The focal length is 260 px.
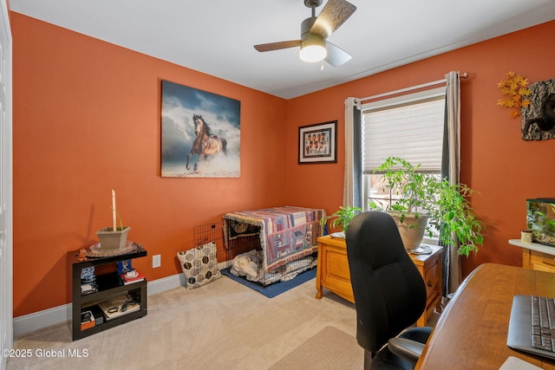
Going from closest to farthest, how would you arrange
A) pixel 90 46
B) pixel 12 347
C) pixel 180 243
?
pixel 12 347
pixel 90 46
pixel 180 243

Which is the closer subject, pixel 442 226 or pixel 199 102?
pixel 442 226

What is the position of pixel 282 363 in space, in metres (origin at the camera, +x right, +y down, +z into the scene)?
(0.03, 1.19, 1.76)

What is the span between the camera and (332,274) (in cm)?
262

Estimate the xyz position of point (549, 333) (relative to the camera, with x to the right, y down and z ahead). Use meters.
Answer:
(0.79, 0.43, 0.77)

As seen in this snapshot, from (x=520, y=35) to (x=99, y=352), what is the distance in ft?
13.6

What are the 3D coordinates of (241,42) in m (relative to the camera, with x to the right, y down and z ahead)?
(-0.34, -1.35, 2.50)

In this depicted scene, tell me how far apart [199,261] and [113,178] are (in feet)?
4.11

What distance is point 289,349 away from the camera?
190 centimetres

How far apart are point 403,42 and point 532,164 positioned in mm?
1510

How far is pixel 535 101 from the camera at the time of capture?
7.00 feet

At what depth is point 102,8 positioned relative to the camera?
6.61 ft

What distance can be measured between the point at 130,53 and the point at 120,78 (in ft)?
0.94

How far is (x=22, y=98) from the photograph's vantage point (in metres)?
2.08

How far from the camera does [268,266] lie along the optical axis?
2891 millimetres

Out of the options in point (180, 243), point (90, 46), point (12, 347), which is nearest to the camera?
point (12, 347)

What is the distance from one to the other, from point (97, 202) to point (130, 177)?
0.36 m

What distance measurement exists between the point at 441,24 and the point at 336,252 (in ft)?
7.12

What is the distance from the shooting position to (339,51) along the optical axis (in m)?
2.05

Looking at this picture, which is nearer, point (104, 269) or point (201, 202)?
point (104, 269)

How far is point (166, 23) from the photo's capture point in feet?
7.22

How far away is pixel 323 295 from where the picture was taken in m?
2.76
